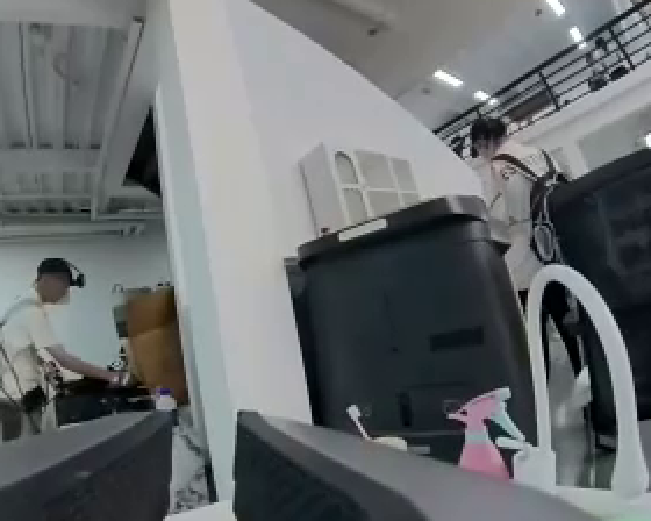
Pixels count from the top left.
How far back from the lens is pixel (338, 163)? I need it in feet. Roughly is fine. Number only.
8
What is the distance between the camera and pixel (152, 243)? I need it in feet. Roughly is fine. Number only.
14
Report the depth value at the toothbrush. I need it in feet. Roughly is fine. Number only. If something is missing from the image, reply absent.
3
